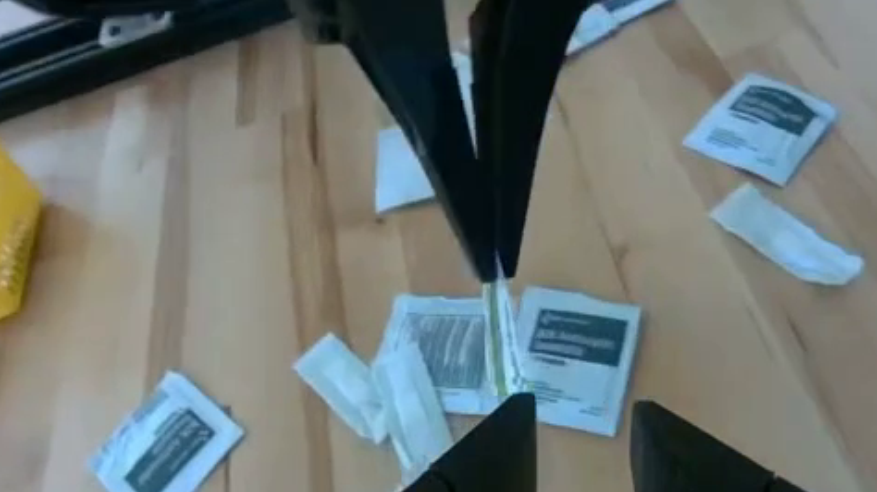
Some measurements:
Q: In the wrist camera image, what side-to-side and up-down translation aligns the tool tip with the small thin white packet at (748, 215)? Use a full sentence.
A: To line the gripper up with the small thin white packet at (748, 215), it should move 82 mm right and 11 mm up.
Q: Is the small thin white packet at (748, 215) still farther away than 100 mm along the line the tool tip is pointing? Answer yes or no.
A: yes
